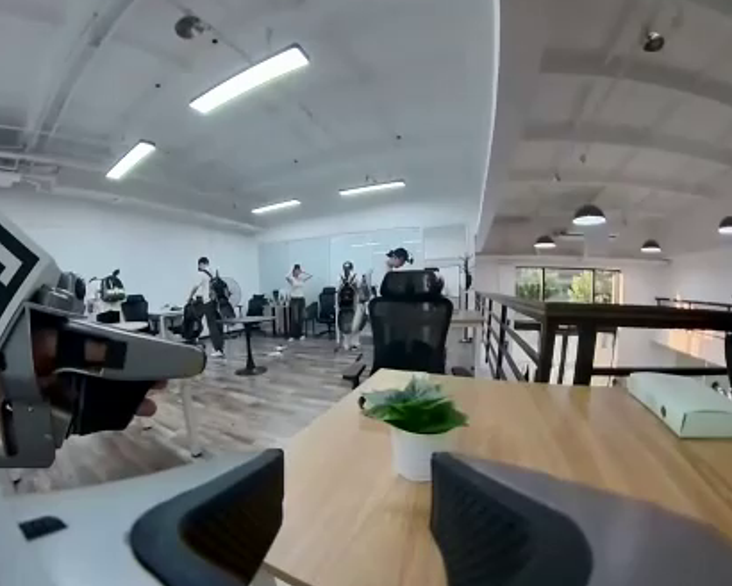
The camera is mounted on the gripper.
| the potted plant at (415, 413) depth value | 353 mm |
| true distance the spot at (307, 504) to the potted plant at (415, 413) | 200 mm |
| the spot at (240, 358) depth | 3928 mm |
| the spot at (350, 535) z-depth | 249 mm |
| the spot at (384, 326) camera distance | 1611 mm |
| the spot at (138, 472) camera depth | 1099 mm |
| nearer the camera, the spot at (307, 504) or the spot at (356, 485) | the spot at (307, 504) |
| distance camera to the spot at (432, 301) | 1563 mm |
